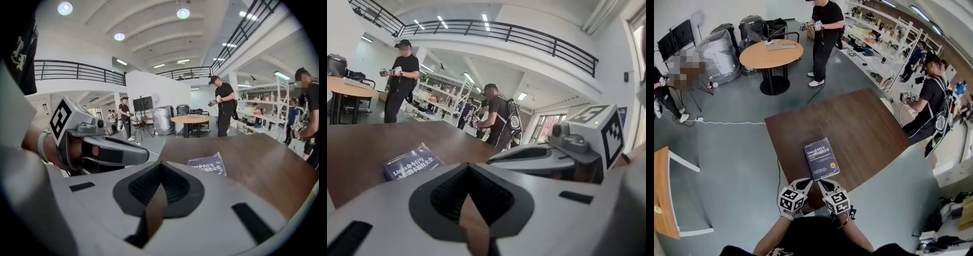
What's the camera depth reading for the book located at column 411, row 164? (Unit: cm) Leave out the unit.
31
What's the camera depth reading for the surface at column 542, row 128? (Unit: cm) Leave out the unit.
538
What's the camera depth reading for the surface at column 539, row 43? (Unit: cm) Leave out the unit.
204
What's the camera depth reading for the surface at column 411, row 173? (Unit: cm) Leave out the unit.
28
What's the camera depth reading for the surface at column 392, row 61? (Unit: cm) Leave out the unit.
341
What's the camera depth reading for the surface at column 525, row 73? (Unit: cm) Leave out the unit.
243
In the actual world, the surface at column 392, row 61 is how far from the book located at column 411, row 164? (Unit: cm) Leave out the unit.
683
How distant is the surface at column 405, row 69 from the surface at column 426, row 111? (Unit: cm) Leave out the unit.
188
